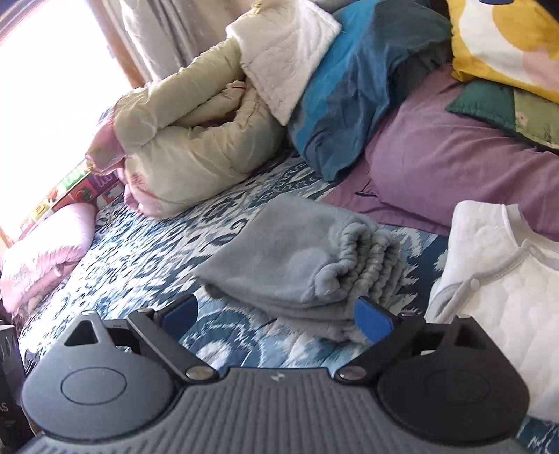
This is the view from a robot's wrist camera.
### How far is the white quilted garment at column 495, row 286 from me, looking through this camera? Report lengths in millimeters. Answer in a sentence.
In camera coordinates, the white quilted garment at column 495, row 286 has a depth of 132 millimeters.

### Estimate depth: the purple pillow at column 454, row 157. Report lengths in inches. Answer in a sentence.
Along the camera's viewing axis, the purple pillow at column 454, row 157 is 9.7 inches out.

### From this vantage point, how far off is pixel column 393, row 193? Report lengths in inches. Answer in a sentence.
The estimated depth of pixel column 393, row 193 from the camera is 12.8 inches.

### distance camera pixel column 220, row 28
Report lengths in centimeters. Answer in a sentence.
Seen from the camera, pixel column 220, row 28 lies at a depth of 122.5 centimeters.

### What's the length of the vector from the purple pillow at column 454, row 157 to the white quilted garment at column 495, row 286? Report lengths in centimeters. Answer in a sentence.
As the crow flies, the purple pillow at column 454, row 157 to the white quilted garment at column 495, row 286 is 18.1 centimeters.

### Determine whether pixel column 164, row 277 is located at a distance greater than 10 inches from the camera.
yes

